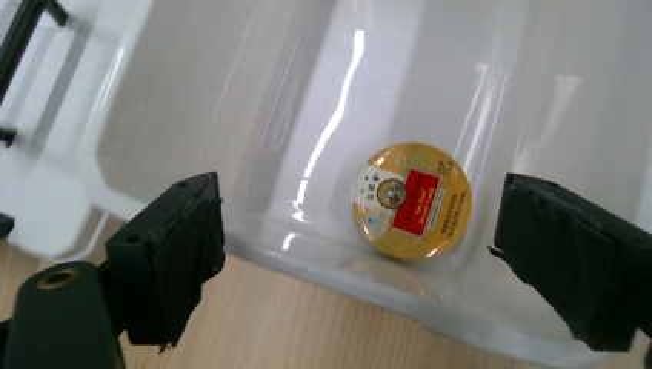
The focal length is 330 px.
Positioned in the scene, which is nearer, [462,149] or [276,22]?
[462,149]

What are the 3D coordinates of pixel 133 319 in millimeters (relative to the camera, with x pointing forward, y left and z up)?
(65, 38, -27)

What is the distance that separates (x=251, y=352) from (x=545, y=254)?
0.198 metres

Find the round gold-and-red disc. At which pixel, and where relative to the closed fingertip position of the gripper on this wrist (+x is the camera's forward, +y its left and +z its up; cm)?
(411, 202), offset (9.6, -4.4, -0.5)

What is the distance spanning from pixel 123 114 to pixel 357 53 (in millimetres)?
172

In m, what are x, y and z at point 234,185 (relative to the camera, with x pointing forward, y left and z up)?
(0.241, 0.065, -0.001)

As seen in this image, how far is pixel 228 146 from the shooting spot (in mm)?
246

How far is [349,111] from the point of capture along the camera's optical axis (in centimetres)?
23.8

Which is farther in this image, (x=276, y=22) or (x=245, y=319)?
(x=276, y=22)

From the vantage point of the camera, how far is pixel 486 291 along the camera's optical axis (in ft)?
0.677

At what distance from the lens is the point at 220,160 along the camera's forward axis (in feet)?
0.804

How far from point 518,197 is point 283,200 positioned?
0.167 meters

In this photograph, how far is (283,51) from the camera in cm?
25.3

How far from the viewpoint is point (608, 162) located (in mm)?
210

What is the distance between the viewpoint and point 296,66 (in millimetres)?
250

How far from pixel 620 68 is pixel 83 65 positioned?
1.226 ft

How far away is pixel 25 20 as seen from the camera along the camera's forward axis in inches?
8.36
